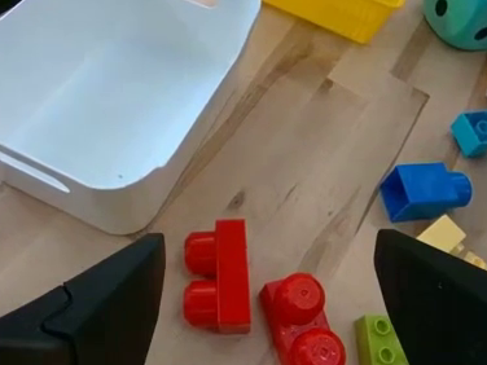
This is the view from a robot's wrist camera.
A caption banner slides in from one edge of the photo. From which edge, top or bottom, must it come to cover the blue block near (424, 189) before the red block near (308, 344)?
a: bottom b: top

b

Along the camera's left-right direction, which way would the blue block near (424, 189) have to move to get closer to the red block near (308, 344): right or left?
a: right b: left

b

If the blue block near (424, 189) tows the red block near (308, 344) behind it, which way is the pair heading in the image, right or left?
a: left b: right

b

